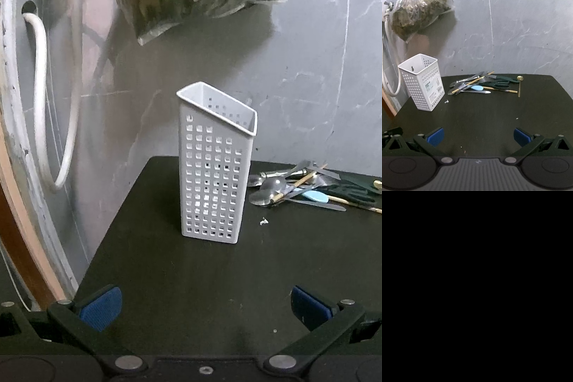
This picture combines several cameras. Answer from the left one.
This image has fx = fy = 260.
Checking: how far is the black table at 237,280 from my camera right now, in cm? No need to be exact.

27 centimetres

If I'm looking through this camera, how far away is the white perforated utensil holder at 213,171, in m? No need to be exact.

0.26 metres

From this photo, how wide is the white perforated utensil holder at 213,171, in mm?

73 millimetres

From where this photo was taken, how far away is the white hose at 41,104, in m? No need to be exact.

0.29 metres

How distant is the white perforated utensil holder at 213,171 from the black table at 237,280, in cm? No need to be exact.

12 centimetres

